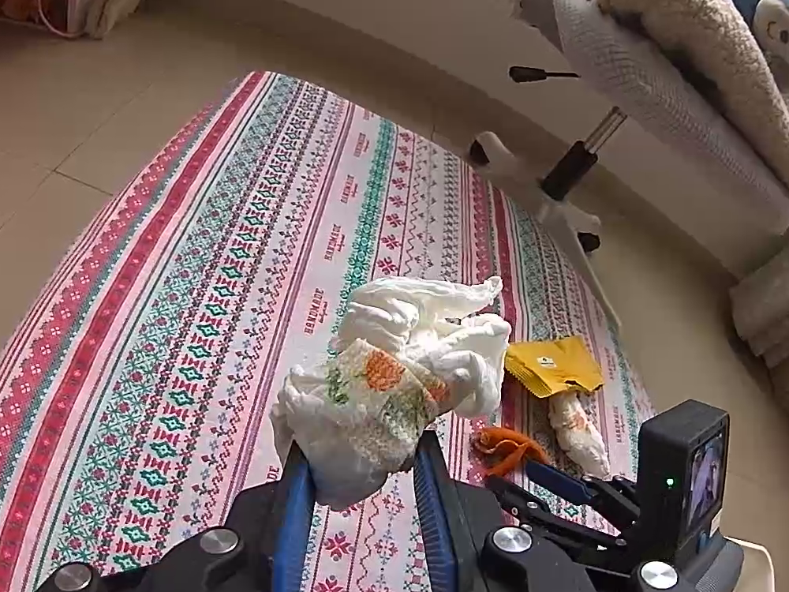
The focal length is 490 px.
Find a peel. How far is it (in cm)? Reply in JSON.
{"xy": [502, 440], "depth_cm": 34.7}
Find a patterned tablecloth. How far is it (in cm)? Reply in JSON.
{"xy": [186, 312], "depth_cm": 32.0}
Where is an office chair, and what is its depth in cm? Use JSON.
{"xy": [651, 69], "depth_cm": 38.2}
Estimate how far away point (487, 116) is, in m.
1.20
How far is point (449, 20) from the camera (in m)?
1.02
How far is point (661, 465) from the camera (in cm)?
19.5
